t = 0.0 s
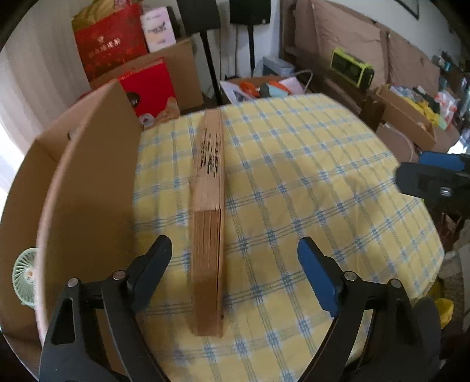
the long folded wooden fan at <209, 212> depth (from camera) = 177 mm
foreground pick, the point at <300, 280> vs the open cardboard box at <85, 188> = the open cardboard box at <85, 188>
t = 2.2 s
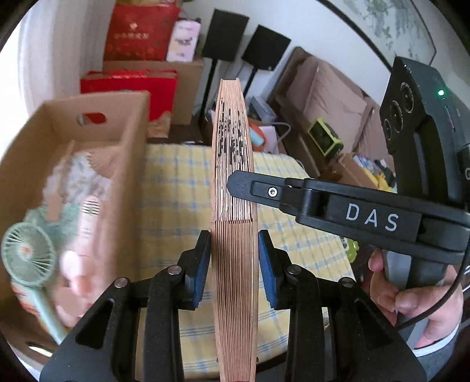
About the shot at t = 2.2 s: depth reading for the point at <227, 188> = 132 mm
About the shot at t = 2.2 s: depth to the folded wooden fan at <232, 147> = 150 mm
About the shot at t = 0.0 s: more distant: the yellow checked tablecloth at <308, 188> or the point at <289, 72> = the point at <289, 72>
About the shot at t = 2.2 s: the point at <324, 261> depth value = 298 mm
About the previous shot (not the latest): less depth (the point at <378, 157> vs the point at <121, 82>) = the point at <378, 157>
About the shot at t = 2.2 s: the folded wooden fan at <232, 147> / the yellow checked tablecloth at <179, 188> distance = 172 mm
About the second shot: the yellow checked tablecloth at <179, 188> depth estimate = 293 mm
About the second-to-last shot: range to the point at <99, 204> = 131 mm
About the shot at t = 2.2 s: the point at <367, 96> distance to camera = 1018 mm
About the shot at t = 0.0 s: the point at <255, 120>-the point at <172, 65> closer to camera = the point at <255, 120>
